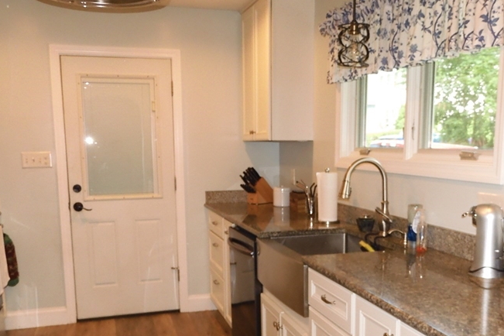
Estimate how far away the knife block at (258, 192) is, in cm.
453.4
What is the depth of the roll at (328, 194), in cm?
342.1
